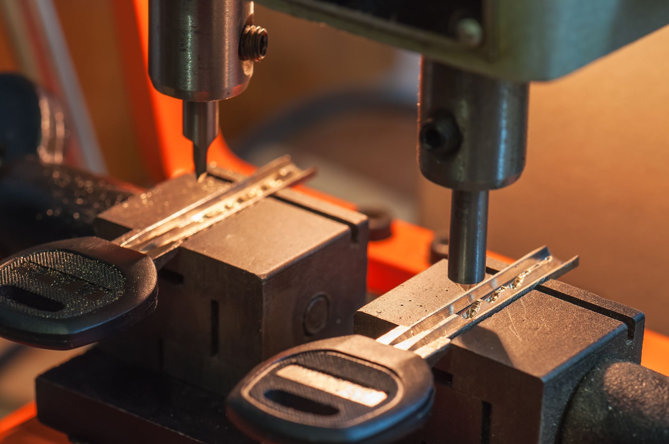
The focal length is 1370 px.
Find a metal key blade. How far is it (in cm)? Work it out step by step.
Location: (214, 208)
Edges: (117, 244), (312, 168)
Apparent size = √((312 - 117)² + (244 - 168)²) = 209 px
Real size ≈ 4.1 cm
Distance = focal length × real size / apparent size = 1370 × 4.1 / 209 = 26.9 cm
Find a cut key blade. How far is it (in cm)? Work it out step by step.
Location: (479, 303)
Edges: (397, 347), (577, 257)
Apparent size = √((577 - 397)² + (347 - 257)²) = 201 px
Real size ≈ 3.5 cm
Distance = focal length × real size / apparent size = 1370 × 3.5 / 201 = 23.9 cm
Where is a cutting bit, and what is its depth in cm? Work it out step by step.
Location: (200, 131)
Edges: (200, 101), (200, 180)
Apparent size = 180 - 101 = 79 px
Real size ≈ 1.5 cm
Distance = focal length × real size / apparent size = 1370 × 1.5 / 79 = 26.0 cm
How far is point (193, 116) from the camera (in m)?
0.251
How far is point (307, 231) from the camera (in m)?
0.262
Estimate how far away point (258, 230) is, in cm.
26.2
